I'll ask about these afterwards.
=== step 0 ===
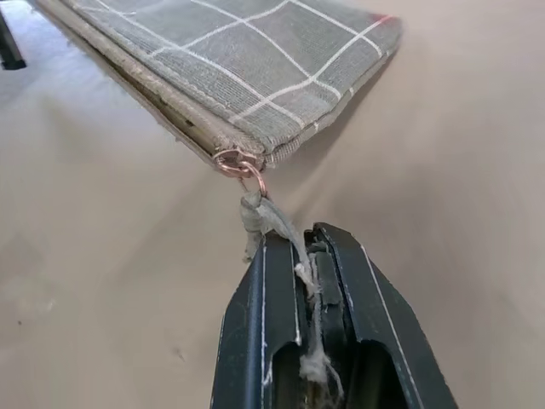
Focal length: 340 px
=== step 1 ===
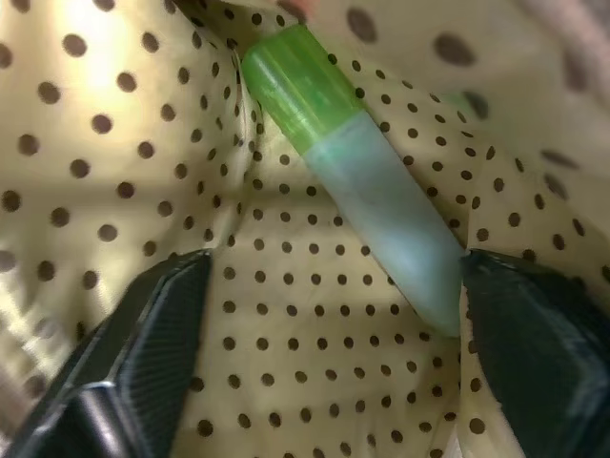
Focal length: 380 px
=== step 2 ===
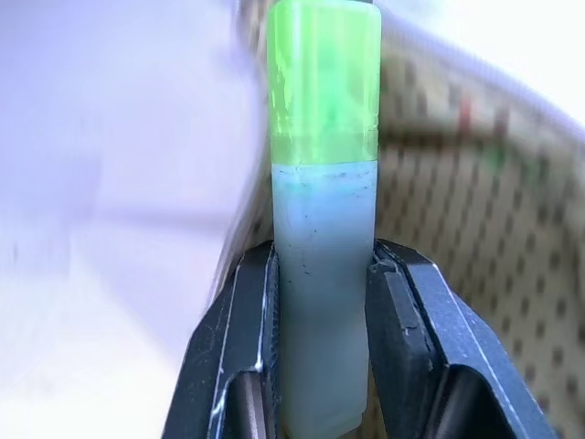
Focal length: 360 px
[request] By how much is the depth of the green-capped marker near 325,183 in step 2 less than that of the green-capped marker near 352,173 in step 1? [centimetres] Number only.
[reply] 3.3
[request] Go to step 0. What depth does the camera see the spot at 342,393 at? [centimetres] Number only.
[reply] 6.1
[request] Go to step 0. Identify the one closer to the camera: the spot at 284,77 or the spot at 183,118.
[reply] spot at 183,118
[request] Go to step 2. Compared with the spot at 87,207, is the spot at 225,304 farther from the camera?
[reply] no
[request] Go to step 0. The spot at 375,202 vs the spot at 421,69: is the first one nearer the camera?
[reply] yes
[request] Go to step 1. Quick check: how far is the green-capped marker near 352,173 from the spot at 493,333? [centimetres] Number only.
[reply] 5.7
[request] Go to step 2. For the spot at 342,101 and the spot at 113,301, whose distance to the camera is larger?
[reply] spot at 113,301
